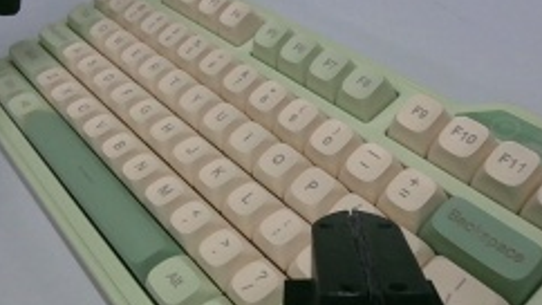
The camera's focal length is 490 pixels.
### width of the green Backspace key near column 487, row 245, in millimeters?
Roughly 17 mm

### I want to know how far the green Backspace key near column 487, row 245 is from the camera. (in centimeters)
Roughly 14.2 cm

